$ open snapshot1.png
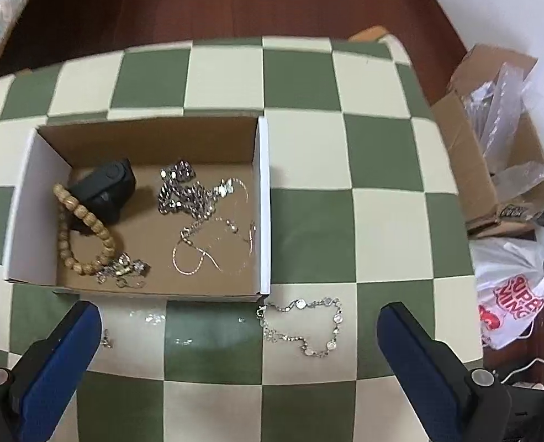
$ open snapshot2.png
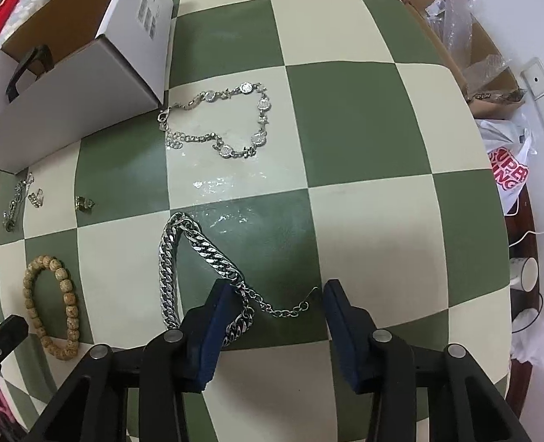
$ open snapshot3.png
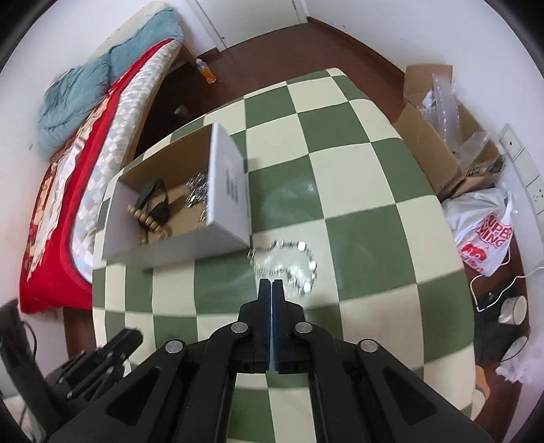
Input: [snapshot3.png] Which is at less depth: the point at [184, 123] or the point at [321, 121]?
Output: That would be the point at [321, 121].
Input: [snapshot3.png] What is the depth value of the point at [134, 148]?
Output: 593 mm.
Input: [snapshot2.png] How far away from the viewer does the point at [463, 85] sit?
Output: I'd estimate 378 mm.
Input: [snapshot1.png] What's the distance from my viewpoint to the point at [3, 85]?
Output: Maybe 293 mm.
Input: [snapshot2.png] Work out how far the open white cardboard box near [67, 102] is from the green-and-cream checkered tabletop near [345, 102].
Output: approx 162 mm
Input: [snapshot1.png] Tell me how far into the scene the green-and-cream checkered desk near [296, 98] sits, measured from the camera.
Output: That's 314 mm.
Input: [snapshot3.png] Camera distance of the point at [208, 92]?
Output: The point at [208, 92] sits about 1170 mm away.
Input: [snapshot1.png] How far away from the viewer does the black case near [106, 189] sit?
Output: Approximately 219 mm.
